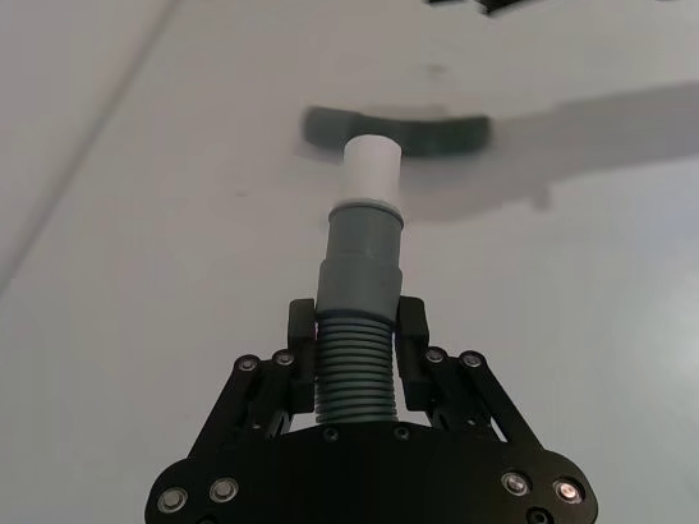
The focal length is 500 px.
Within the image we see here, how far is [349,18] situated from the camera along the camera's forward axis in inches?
16.72

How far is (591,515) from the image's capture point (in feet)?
0.31

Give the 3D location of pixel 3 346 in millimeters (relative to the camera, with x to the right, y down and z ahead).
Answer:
(-227, 56, 322)

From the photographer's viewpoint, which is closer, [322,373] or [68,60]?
[322,373]

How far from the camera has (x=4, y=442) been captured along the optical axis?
29.1 centimetres

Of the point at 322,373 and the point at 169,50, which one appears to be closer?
the point at 322,373

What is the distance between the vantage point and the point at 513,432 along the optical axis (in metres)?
0.12

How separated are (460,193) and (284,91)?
169 millimetres

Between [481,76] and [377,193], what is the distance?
0.775ft

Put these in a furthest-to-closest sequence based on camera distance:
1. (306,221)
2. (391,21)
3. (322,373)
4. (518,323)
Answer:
1. (391,21)
2. (306,221)
3. (518,323)
4. (322,373)

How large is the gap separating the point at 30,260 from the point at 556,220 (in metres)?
0.36

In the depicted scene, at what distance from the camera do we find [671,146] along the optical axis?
311mm

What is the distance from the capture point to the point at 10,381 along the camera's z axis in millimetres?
310

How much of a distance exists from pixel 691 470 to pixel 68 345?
35.4 centimetres

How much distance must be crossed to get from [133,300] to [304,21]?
279 millimetres

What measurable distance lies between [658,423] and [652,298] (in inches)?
2.58

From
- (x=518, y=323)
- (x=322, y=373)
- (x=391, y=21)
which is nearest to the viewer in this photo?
(x=322, y=373)

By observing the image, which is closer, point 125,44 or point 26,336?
point 26,336

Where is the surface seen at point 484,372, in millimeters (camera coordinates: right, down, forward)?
(39, 32, 144)

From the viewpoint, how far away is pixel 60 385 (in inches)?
11.96

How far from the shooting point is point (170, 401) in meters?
0.29

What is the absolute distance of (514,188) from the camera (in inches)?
12.54

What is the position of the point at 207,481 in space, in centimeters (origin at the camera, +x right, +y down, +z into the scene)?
(-2.8, 4.3, 9.9)
